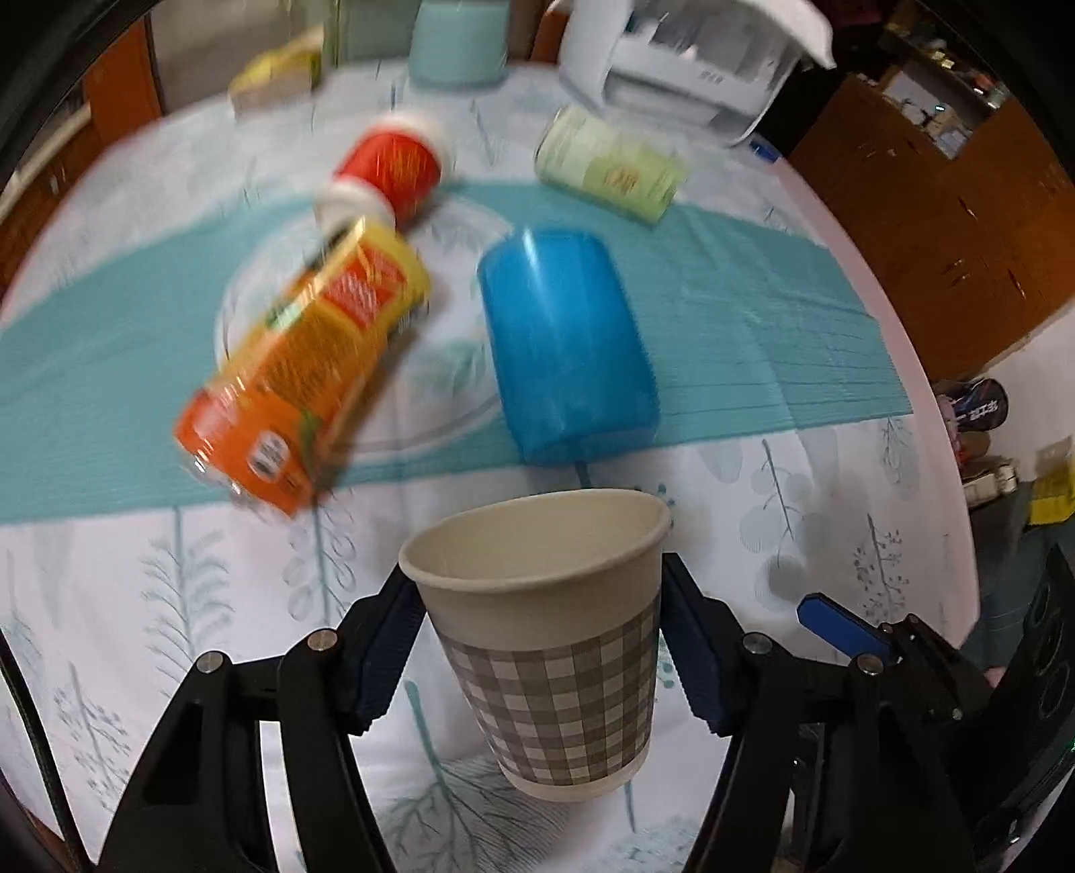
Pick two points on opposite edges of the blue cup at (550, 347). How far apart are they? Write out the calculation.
True size ≈ 6.5 cm
Edges: (493, 363), (636, 325)
Size in the image = √((636 − 493)² + (363 − 325)²) = 148 px
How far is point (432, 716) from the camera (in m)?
0.146
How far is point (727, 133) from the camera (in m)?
0.389
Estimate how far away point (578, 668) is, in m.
0.081
